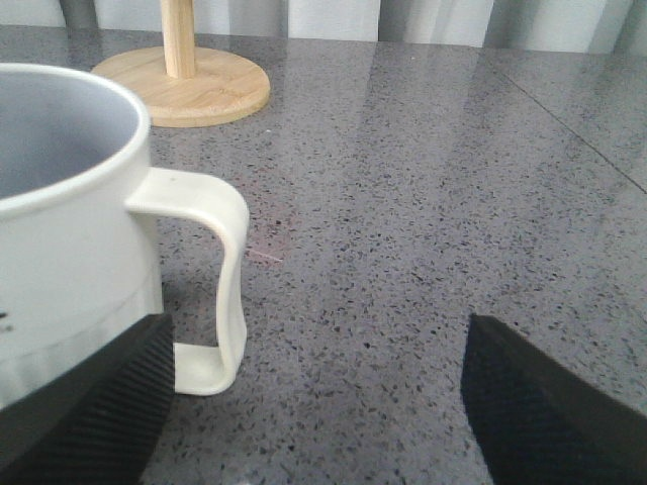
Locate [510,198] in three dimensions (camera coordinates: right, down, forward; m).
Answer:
(0.114, -0.019, 0.301)

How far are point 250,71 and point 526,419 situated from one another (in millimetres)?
366

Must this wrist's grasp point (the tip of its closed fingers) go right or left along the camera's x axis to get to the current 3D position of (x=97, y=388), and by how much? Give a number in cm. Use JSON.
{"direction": "left", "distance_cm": 3.9}

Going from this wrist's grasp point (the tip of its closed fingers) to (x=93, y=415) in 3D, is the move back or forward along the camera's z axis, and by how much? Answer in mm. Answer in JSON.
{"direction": "back", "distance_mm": 39}

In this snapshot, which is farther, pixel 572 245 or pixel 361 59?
pixel 361 59

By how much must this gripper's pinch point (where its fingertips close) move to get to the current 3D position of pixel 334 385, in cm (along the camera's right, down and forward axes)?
(0.2, 2.5, 6.8)

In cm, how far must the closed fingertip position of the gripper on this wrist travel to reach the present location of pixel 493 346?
3.8

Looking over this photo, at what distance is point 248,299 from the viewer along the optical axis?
0.704 ft

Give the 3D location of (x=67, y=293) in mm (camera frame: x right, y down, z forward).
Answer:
(-58, 14, 115)

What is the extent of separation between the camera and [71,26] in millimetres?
500

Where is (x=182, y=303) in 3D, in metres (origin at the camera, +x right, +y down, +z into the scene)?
(-0.058, 0.031, 0.209)

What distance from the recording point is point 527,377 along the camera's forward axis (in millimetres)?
82

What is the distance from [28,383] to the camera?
125 millimetres

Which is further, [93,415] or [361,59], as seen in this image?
[361,59]

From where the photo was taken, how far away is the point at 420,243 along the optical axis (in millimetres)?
258

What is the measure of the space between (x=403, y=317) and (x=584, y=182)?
189mm

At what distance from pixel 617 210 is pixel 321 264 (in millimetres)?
191

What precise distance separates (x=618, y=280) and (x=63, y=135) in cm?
25.1

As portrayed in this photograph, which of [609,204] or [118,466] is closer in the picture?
[118,466]

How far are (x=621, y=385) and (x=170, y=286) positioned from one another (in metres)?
0.187

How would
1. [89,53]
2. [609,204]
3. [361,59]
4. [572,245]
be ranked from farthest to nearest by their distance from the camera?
[361,59]
[89,53]
[609,204]
[572,245]

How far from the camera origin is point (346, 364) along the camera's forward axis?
19.2 cm

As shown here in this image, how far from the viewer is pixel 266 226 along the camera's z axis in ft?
0.843

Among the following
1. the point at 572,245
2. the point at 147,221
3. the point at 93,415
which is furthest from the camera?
the point at 572,245

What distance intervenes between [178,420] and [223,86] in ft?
1.001

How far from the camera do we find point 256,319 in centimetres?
20.6

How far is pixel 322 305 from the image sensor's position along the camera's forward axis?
21.5 cm
